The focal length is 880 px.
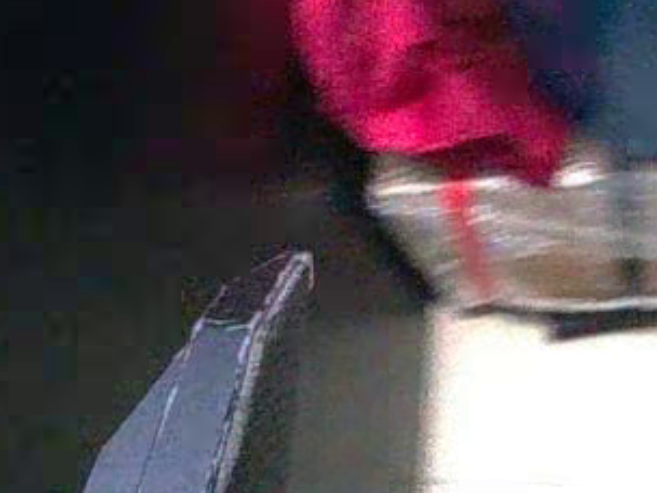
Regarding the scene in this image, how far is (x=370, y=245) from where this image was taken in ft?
2.039

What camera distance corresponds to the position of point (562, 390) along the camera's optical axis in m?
0.720

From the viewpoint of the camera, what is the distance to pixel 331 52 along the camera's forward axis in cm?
50.6

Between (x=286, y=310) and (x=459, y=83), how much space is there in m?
0.418

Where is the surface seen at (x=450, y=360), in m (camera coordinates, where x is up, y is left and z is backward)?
(-0.095, -0.105, -0.758)

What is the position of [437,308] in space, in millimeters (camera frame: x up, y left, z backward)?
(-52, -96, -772)

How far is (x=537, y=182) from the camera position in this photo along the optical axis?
1.752 ft

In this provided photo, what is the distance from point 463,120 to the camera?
19.77 inches

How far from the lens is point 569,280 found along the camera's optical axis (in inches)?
26.16

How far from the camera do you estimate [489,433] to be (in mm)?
731

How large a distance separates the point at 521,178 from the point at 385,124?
0.092 m

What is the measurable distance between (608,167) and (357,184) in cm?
16.7

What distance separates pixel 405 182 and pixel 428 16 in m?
0.118

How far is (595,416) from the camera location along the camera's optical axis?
2.322 ft

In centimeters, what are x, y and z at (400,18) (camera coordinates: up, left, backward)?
(13.1, -4.1, -49.4)

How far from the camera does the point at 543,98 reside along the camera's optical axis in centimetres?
49.5

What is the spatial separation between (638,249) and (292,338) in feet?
1.787
